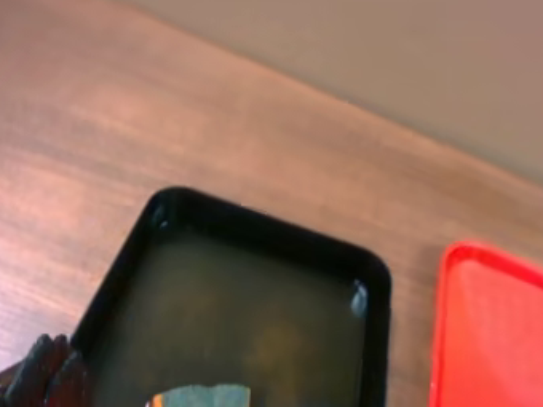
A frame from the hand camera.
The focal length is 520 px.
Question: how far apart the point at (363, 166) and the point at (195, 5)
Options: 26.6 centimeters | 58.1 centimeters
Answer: 26.6 centimeters

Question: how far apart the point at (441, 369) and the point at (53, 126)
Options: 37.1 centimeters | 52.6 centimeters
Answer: 37.1 centimeters

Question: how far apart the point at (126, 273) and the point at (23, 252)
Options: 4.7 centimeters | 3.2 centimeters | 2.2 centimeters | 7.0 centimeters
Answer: 7.0 centimeters

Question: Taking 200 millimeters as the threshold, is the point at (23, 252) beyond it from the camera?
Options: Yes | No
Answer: Yes

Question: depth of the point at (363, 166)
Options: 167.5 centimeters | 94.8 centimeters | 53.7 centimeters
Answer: 53.7 centimeters

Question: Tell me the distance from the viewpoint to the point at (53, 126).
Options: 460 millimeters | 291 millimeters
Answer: 460 millimeters

